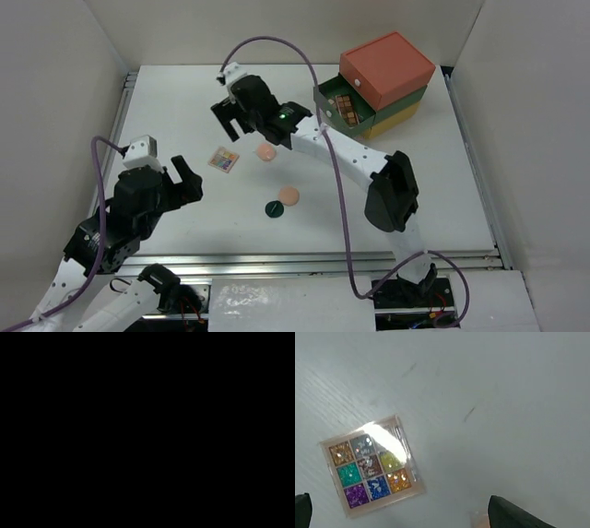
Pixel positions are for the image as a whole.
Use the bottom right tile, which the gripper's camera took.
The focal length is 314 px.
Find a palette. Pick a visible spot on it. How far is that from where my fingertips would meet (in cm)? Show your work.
Where the fingertips would meet: pixel (398, 503), depth ~ 14.9 cm
Palette: pixel (370, 467), depth ~ 27.4 cm
Ahead = object depth - fingertip depth = 27.4 - 14.9 = 12.5 cm
Right of the fingertips ~ -2.9 cm
Down from the fingertips ~ -1.5 cm
Distance = sqrt(ahead**2 + right**2 + down**2) = sqrt(12.5**2 + (-2.9)**2 + (-1.5)**2) = 12.9 cm
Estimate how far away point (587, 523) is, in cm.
27.1
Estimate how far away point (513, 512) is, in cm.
11.8
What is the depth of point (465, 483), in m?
0.273
